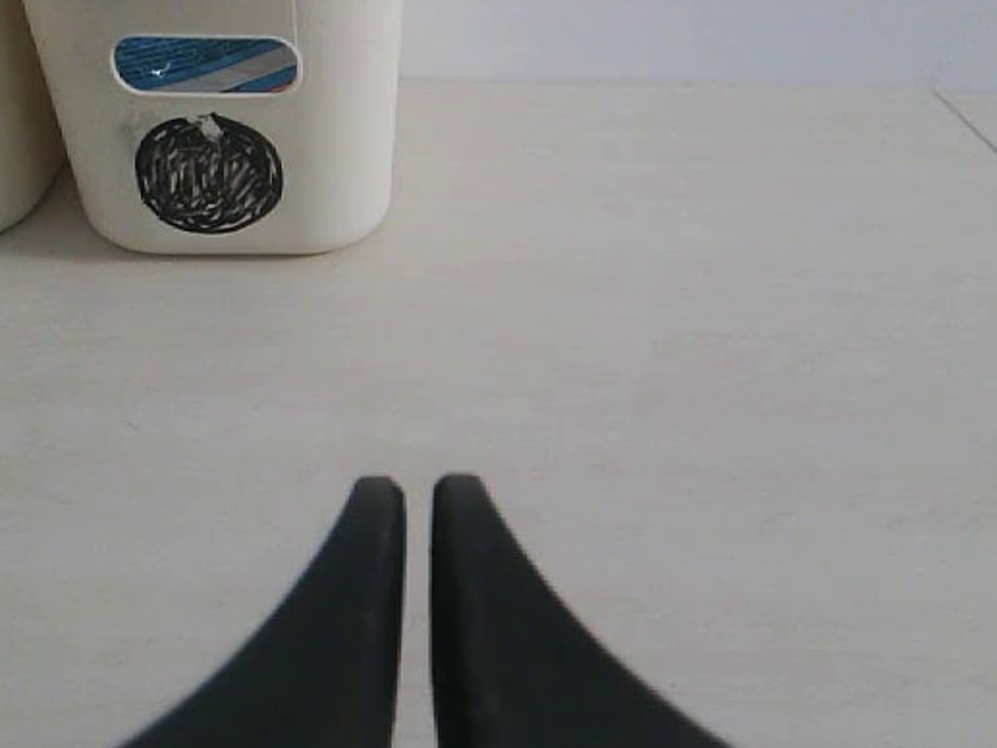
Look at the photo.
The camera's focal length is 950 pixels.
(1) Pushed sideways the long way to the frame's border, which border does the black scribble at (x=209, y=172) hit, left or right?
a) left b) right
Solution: b)
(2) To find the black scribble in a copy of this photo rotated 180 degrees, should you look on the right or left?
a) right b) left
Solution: a)
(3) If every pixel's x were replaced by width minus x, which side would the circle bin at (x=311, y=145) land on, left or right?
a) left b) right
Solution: b)
